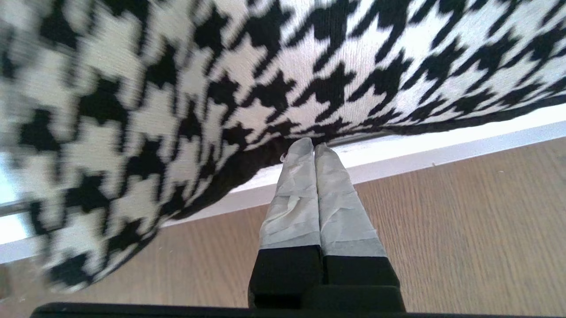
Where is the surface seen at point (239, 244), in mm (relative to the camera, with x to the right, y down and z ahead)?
(-45, 81, 289)

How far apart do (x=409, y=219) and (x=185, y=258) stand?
23.6 centimetres

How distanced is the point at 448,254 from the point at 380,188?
0.10 m

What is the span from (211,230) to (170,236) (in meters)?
0.04

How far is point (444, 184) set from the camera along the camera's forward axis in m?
0.31

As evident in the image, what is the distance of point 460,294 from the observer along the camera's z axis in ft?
1.01

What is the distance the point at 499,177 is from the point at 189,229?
340 mm

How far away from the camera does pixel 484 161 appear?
31.8 centimetres

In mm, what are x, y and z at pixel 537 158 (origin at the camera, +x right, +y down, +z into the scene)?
(288, -5, 323)

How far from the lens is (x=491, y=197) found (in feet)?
1.04

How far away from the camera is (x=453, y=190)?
12.35 inches

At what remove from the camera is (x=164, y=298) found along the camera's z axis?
28.0cm

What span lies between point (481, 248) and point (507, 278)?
0.05 m

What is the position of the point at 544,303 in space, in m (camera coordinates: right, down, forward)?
(0.291, 0.156, 0.317)

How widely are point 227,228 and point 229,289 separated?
0.200 feet

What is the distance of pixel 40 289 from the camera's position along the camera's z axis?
26.9 centimetres

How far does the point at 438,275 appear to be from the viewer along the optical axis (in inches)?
12.11

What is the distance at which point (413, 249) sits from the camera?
30.6 centimetres
